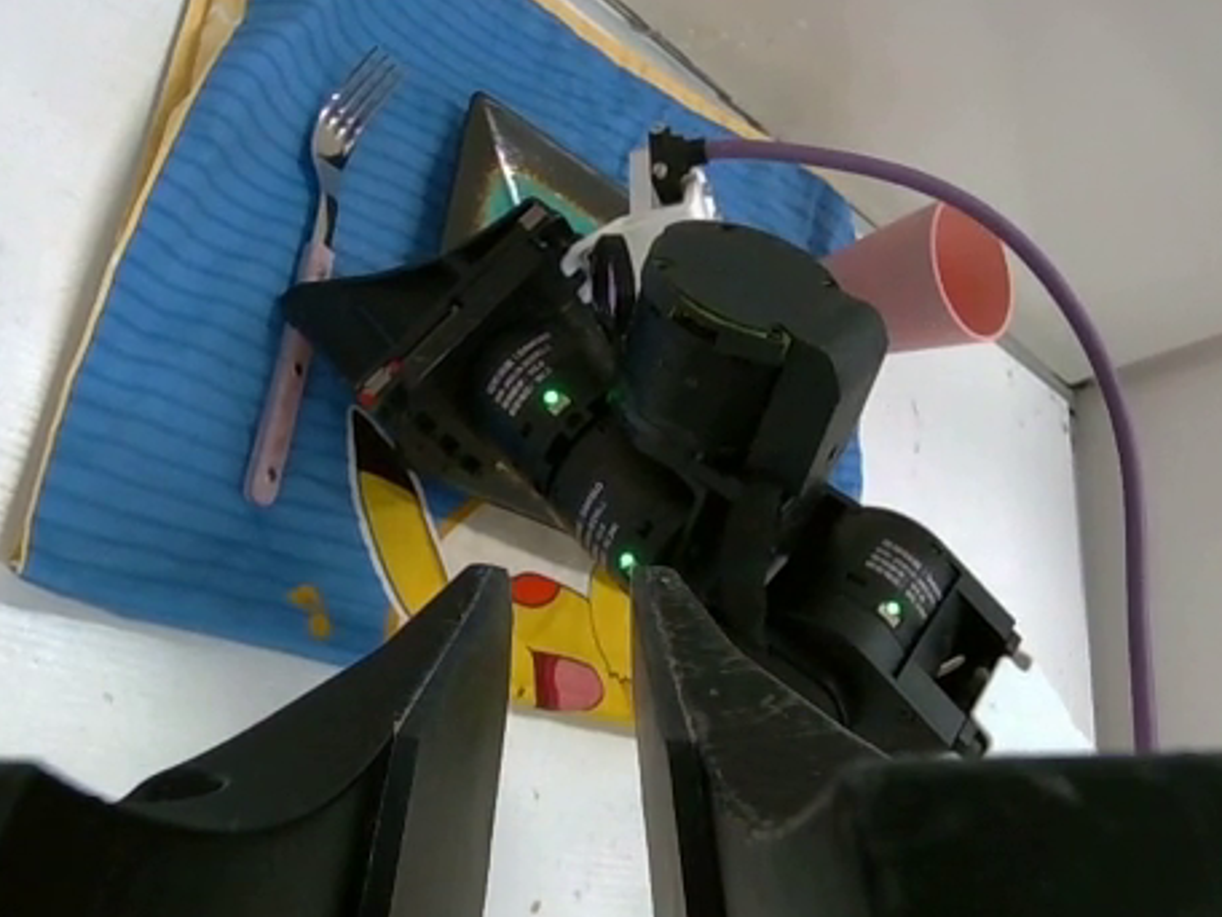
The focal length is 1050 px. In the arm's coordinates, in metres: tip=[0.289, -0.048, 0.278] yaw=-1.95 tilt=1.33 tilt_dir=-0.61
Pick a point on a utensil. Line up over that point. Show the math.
Utensil: pixel (373, 79)
Where the gripper would land: (32, 733)
Gap right in the picture ≈ 0.092 m
Gap up in the picture ≈ 0.297 m
Picture right, in the arm's axes = (cos(yaw), sin(yaw)) = (cos(-1.95), sin(-1.95)) = (-0.370, -0.929)
Picture up, in the arm's axes = (-sin(yaw), cos(yaw)) = (0.929, -0.370)
Move = gap right * picture right + gap up * picture up = 0.092 * (-0.370, -0.929) + 0.297 * (0.929, -0.370) = (0.242, -0.195) m
New position = tip + move = (0.289, -0.048) + (0.242, -0.195) = (0.531, -0.243) m
Length of the move = sqrt(0.242^2 + (-0.195)^2) = 0.311 m
Lined up before moving (within 0.02 m)? 0.311 >= 0.02, so no
